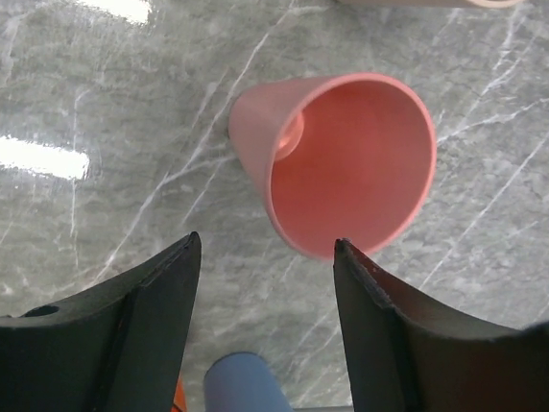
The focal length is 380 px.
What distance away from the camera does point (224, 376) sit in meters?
0.324

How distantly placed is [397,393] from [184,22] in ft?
0.782

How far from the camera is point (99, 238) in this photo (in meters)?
0.268

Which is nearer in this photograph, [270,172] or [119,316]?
[119,316]

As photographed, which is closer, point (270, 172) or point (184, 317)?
point (184, 317)

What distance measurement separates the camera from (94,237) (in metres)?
0.266

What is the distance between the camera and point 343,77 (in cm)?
14.9

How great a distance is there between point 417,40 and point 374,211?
174 mm

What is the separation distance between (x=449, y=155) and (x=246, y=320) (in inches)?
9.54

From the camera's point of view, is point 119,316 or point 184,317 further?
point 184,317

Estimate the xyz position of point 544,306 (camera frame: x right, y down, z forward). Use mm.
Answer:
(368, 137, 502)

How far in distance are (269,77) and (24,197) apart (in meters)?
0.181

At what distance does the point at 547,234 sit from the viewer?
44.6 cm

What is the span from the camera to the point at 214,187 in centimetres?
28.2

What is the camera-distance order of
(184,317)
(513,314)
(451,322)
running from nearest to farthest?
(451,322), (184,317), (513,314)

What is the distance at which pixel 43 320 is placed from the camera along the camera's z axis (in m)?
0.067

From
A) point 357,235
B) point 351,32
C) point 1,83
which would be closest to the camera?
point 357,235

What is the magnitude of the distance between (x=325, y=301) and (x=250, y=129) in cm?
22.0

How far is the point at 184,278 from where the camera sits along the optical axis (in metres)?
0.128

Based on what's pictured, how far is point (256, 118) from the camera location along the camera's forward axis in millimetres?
191

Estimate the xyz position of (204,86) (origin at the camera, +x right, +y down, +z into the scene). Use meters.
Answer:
(-0.047, -0.081, 0.254)

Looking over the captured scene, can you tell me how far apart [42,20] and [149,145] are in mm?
90

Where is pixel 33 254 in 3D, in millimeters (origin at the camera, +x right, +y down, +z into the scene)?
(-164, 33, 257)
